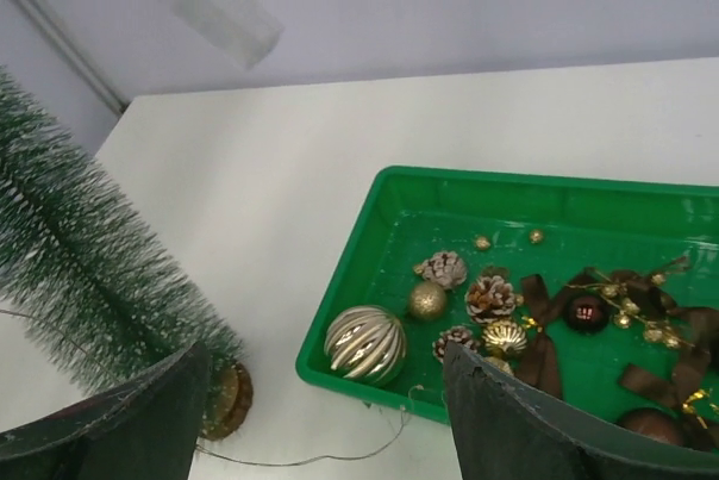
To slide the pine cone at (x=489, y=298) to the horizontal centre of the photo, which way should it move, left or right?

left

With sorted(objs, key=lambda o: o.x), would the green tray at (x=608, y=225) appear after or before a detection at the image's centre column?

after

